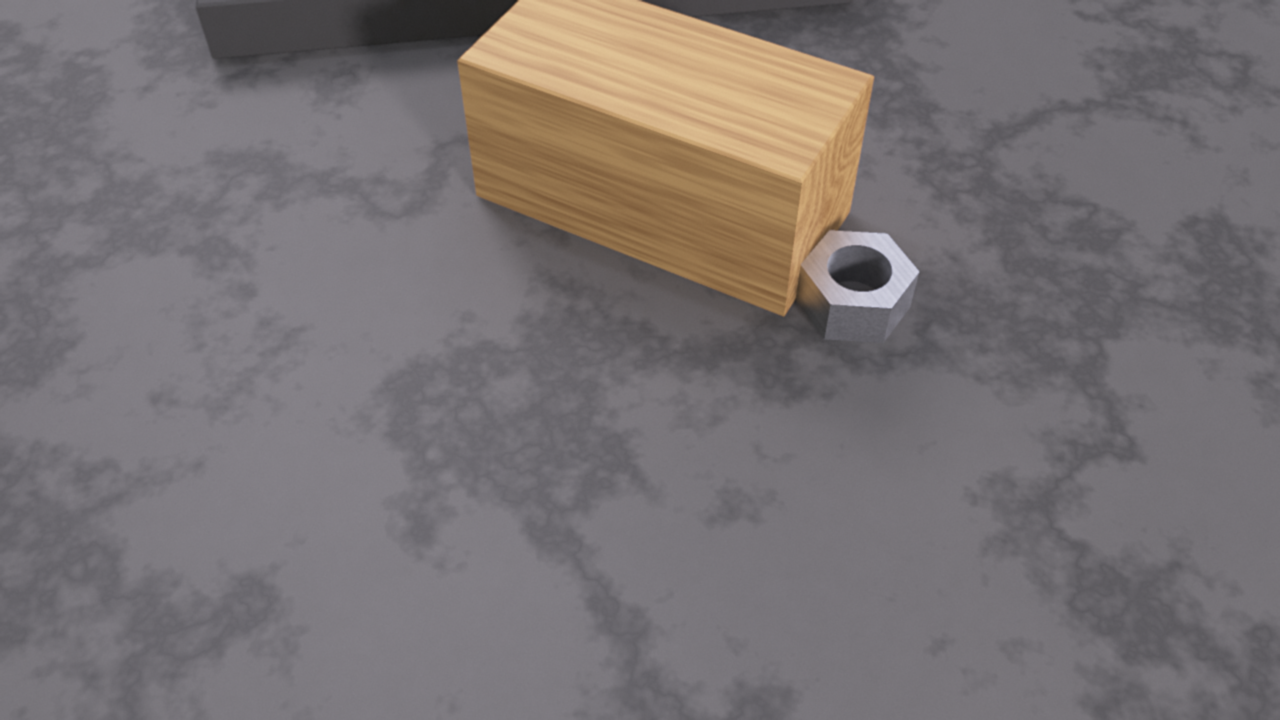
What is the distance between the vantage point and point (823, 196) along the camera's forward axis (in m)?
0.305

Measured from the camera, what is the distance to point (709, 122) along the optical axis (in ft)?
0.963

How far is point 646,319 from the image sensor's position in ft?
1.040

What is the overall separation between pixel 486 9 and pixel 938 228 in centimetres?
15.6

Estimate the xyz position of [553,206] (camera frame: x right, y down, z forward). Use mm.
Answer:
(-23, -41, 332)

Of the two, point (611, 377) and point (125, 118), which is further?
point (125, 118)

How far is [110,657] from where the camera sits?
0.845ft

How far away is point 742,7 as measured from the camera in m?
0.398

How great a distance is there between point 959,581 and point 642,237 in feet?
0.389

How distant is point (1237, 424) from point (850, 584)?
0.349ft

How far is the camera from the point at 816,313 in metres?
0.311

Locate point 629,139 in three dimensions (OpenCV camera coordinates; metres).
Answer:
(-0.003, -0.053, 0.299)

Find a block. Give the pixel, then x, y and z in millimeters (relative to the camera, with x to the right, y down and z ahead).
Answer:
[666,139], at (6, -52, 293)

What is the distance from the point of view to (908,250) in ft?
1.091

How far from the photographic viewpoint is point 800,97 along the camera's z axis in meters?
0.299

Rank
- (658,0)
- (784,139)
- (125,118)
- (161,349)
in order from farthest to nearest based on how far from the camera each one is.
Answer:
(658,0) → (125,118) → (161,349) → (784,139)

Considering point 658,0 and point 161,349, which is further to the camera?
point 658,0

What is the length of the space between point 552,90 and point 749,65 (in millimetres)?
50
